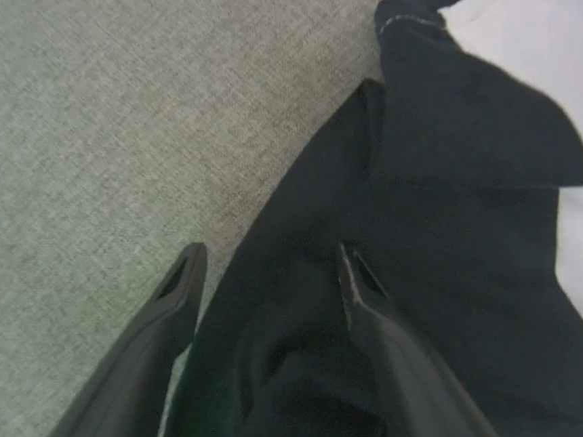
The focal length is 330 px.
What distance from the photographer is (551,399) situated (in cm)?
10.5

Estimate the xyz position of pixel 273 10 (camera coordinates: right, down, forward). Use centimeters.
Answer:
(-0.7, -8.0, 12.4)

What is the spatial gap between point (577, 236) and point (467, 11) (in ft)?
0.30

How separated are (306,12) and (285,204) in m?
0.08

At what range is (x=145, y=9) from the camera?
12.6 cm

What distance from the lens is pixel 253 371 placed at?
10.8 cm

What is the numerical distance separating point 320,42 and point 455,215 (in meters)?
0.08

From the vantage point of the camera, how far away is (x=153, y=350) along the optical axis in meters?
0.07

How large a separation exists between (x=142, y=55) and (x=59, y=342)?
106mm

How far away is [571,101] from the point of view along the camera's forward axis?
116mm

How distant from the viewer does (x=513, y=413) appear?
0.10 meters

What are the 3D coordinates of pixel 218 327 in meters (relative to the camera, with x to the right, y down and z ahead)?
(-0.024, 0.036, 0.110)

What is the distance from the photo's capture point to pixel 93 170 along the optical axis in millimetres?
116

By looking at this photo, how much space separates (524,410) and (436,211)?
6.7 centimetres

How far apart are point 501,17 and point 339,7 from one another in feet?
0.20

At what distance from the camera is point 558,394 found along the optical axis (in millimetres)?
105

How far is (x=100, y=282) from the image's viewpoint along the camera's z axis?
0.361 ft

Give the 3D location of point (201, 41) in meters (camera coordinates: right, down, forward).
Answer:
(-0.034, -0.067, 0.123)
